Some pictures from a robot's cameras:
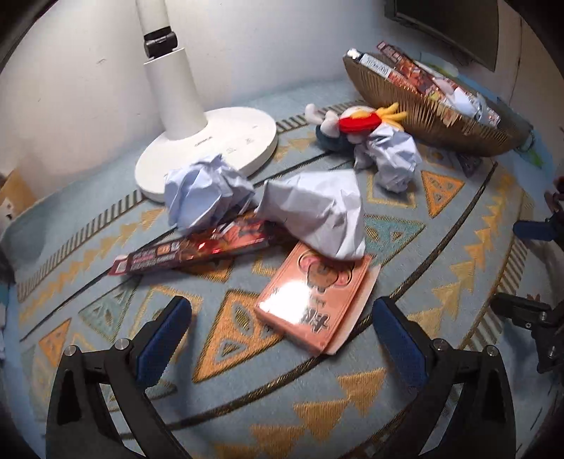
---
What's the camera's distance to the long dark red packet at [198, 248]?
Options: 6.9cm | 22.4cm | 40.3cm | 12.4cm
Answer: 12.4cm
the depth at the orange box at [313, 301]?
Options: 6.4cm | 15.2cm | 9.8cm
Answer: 9.8cm
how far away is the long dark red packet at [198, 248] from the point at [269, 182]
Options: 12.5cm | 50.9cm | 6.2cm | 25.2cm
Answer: 6.2cm
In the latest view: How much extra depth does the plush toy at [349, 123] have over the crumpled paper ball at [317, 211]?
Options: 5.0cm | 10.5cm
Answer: 5.0cm
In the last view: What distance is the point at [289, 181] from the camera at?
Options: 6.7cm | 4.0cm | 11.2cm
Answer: 11.2cm
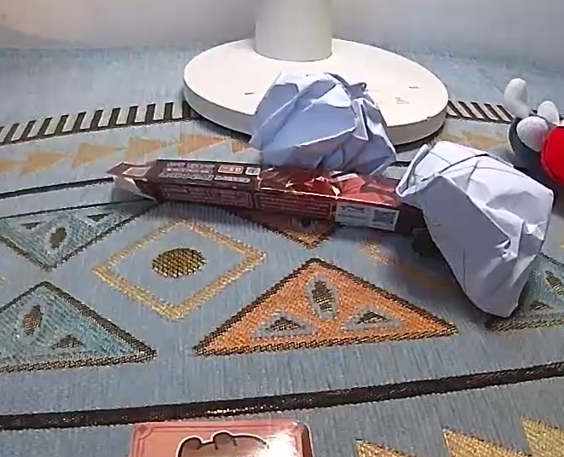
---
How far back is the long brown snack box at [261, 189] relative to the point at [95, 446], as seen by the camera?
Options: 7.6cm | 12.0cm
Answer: 7.6cm
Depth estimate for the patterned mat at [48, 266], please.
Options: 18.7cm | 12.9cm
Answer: 18.7cm
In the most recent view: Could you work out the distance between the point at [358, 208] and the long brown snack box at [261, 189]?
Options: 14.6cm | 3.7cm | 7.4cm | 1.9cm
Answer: 3.7cm
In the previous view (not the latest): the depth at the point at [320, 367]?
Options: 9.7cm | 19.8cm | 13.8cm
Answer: 9.7cm
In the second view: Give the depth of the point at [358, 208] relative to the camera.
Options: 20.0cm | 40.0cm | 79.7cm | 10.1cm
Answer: 20.0cm
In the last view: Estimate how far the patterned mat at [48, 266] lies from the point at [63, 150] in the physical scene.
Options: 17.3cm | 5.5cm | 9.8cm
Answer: 9.8cm
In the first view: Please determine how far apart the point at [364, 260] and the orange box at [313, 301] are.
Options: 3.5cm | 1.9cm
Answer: 3.5cm
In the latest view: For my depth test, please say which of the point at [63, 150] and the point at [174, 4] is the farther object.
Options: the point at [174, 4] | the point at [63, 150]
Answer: the point at [174, 4]
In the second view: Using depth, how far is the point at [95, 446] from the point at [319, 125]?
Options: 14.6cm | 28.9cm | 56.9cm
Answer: 14.6cm
